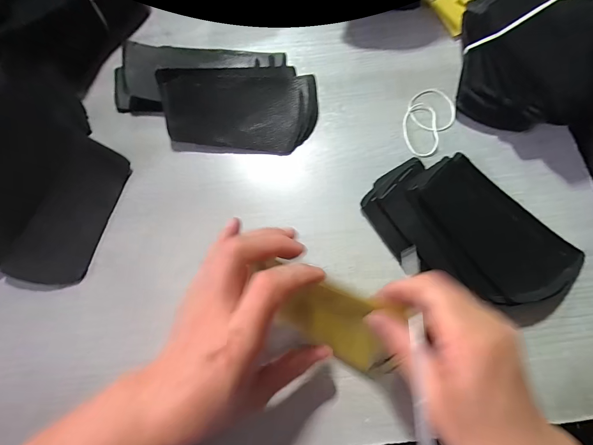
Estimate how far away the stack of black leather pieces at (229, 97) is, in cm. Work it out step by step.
Edge pixels: (114, 94), (319, 110)
Physical span ≈ 21.6 cm
Span in the image = sqrt((319 - 114)^2 + (110 - 94)^2) = 206 px
Focal length ≈ 310 px
Depth = focal length * physical span / span in the image = 310 * 21.6 / 206 = 32.5 cm
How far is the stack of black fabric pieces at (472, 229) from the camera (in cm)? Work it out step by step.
Edge pixels: (387, 172), (545, 299)
Physical span ≈ 18.8 cm
Span in the image = sqrt((545 - 387)^2 + (299 - 172)^2) = 203 px
Depth = focal length * physical span / span in the image = 310 * 18.8 / 203 = 28.7 cm
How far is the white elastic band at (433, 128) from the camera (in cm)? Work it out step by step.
Edge pixels: (429, 88), (428, 157)
Physical span ≈ 7.4 cm
Span in the image = sqrt((429 - 428)^2 + (157 - 88)^2) = 69 px
Depth = focal length * physical span / span in the image = 310 * 7.4 / 69 = 33.2 cm
